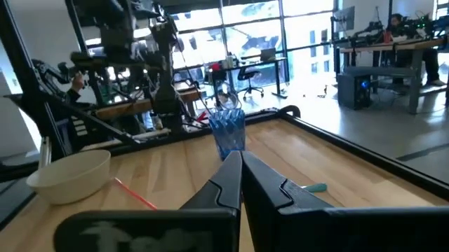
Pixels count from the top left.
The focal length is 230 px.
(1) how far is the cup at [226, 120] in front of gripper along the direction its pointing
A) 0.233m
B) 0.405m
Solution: B) 0.405m
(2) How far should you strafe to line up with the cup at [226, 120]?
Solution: 0.003m to the left
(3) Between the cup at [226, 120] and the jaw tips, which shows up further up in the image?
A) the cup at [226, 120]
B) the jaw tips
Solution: A) the cup at [226, 120]
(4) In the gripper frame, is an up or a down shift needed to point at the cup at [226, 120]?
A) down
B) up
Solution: A) down
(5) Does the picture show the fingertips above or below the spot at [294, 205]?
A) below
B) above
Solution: B) above
